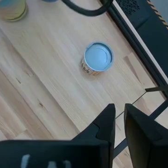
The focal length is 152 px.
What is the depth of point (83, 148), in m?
0.034
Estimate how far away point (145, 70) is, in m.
0.463
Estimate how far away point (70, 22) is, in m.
0.375
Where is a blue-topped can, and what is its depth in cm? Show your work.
Pixel: (97, 57)
Opposite edges: (84, 52), (110, 65)
Size in the image = sqrt((110 - 84)^2 + (65 - 52)^2) = 29 px
Physical size ≈ 6.3 cm
Distance = focal length * physical size / size in the image = 152 * 6.3 / 29 = 33.0 cm
